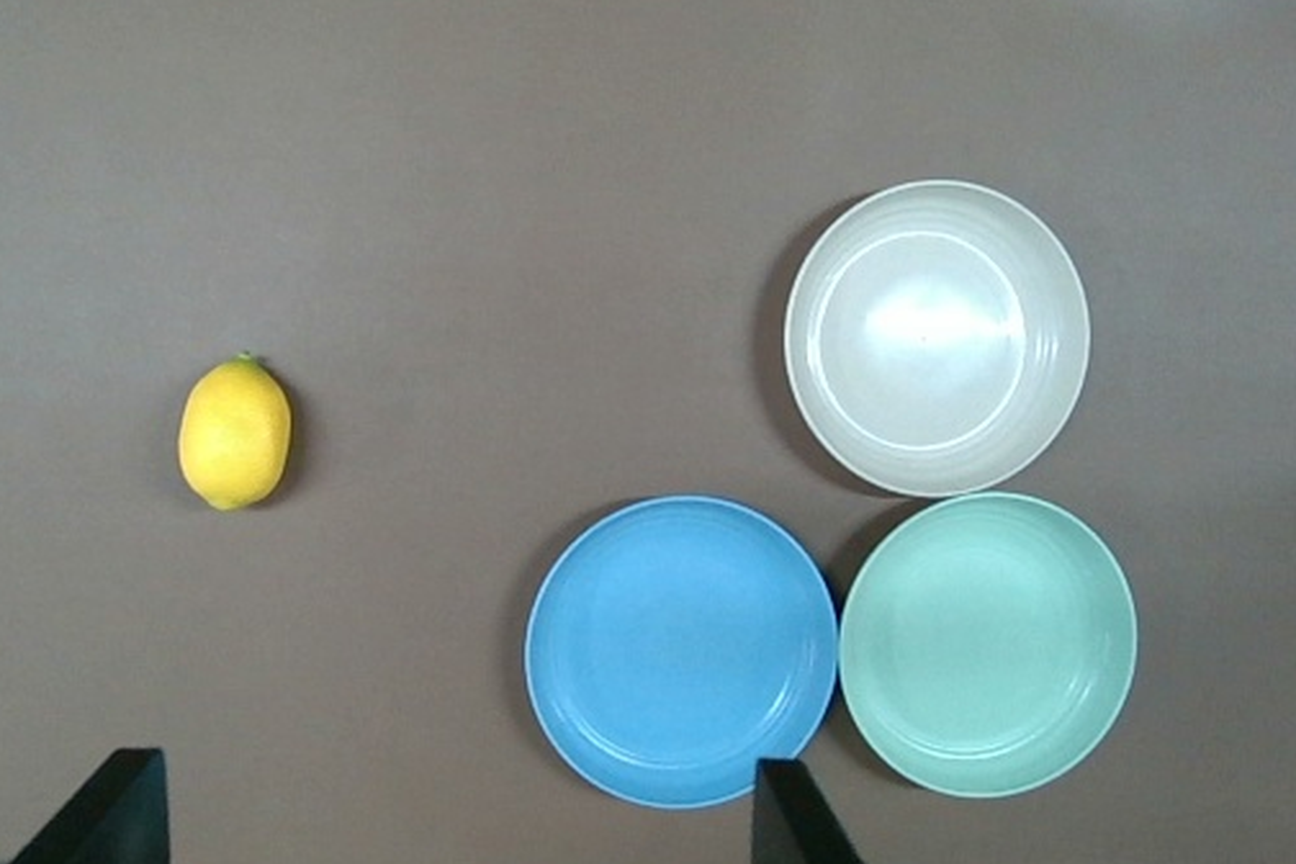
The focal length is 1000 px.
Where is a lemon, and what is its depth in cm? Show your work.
Pixel: (235, 425)
Endpoints: (234, 358), (234, 507)
Span in the image = 507 - 358 = 149 px
Real span ≈ 8.6 cm
Depth = focal length * real span / span in the image = 1000 * 8.6 / 149 = 57.7 cm
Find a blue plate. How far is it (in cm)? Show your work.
Pixel: (685, 618)
Endpoints: (555, 747), (805, 553)
Span in the image = sqrt((805 - 555)^2 + (747 - 553)^2) = 316 px
Real span ≈ 20.0 cm
Depth = focal length * real span / span in the image = 1000 * 20.0 / 316 = 63.3 cm
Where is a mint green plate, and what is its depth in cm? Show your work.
Pixel: (988, 618)
Endpoints: (987, 495), (987, 795)
Span in the image = 795 - 495 = 300 px
Real span ≈ 19.6 cm
Depth = focal length * real span / span in the image = 1000 * 19.6 / 300 = 65.3 cm
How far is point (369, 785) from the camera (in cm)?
63.9
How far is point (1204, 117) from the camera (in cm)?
65.1
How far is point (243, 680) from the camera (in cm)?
63.2
